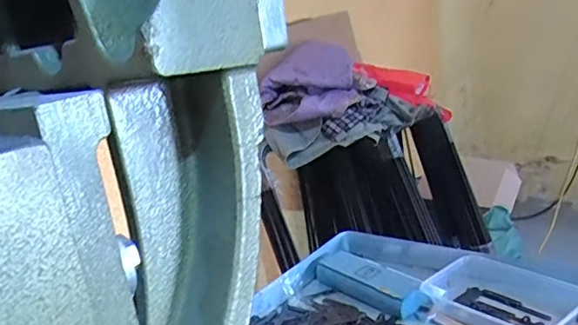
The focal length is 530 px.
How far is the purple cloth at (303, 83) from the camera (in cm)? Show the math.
Opposite edges: (260, 93), (358, 93)
True span ≈ 28.8 cm
Span in pixels = 358 − 260 = 98 px
Distance from the camera = focal length × true span ÷ span in pixels = 530 × 28.8 ÷ 98 = 155.8 cm
